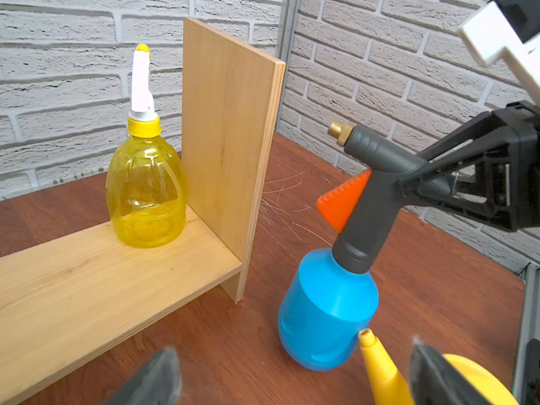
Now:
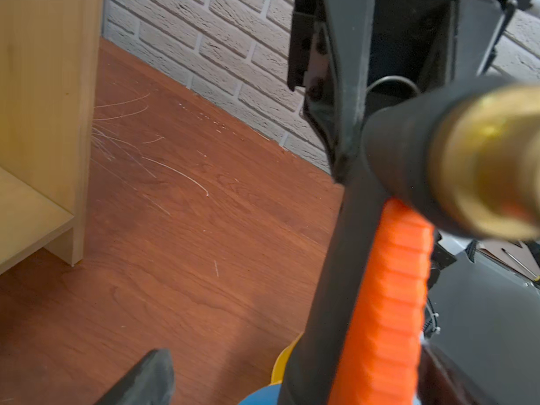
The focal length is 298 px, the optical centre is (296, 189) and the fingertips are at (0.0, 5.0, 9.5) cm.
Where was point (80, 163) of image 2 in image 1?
[251, 224]
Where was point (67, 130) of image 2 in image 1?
[246, 202]
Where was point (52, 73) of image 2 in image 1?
[243, 163]
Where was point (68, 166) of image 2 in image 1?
[243, 226]
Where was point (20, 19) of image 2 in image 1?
[231, 131]
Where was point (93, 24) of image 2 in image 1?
[270, 131]
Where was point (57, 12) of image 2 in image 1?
[251, 125]
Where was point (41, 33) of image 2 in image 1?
[241, 138]
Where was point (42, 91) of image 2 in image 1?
[236, 175]
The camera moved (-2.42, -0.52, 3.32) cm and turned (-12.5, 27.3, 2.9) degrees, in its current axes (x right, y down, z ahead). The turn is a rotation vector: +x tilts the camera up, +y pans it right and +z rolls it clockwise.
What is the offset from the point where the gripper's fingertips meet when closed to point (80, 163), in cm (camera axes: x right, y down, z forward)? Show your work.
In image 1: (251, 224)
Lens distortion: small
Without the rotation = (251, 224) rotated by (12.5, -27.3, -2.9) degrees = (81, 165)
Shift in y = 165 - 163 = 2 px, too small to triangulate
Estimated depth ≈ 24.5 cm
Right of the camera = (x - centre x) × depth / focal length = (80 - 296) × 24.5 / 298 = -17.8 cm
Down from the camera = (y - centre y) × depth / focal length = (163 - 189) × 24.5 / 298 = -2.1 cm
Offset = (right, down, depth) - fingertips = (-17.8, -2.1, 24.5) - (0.0, 5.0, 9.5) = (-17.8, -7.1, 15.0) cm
Would the fingertips close on that exact spot? no
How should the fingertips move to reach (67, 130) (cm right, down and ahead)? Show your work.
In image 1: (246, 202)
Lens distortion: small
Without the rotation = (246, 202) rotated by (12.5, -27.3, -2.9) degrees = (69, 138)
Shift in y = 138 - 130 = 8 px, too small to triangulate
Estimated depth ≈ 22.7 cm
Right of the camera ≈ -17.5 cm
Down from the camera ≈ -4.2 cm
Offset = (right, down, depth) - fingertips = (-17.5, -4.2, 22.7) - (0.0, 5.0, 9.5) = (-17.5, -9.2, 13.2) cm
Would the fingertips close on that exact spot? no
